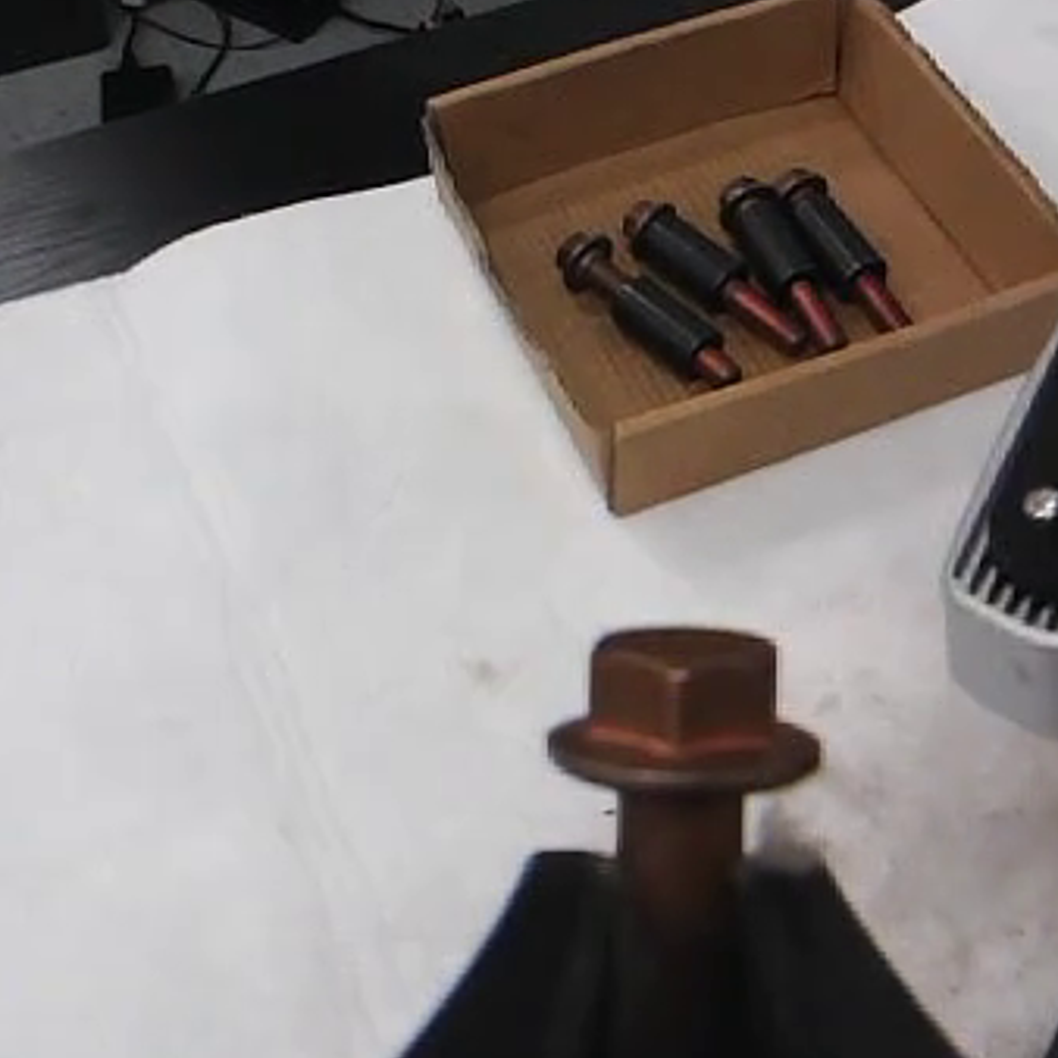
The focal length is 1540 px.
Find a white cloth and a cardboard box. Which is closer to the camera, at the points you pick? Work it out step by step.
White cloth: pixel (61, 608), depth ≈ 42.8 cm
Cardboard box: pixel (812, 76), depth ≈ 54.6 cm
Comparison: 42.8 < 54.6
Closer: white cloth
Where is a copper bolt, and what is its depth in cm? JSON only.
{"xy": [680, 734], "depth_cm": 10.7}
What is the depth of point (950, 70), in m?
0.563
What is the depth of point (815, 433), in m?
0.452
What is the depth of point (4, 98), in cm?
164.2
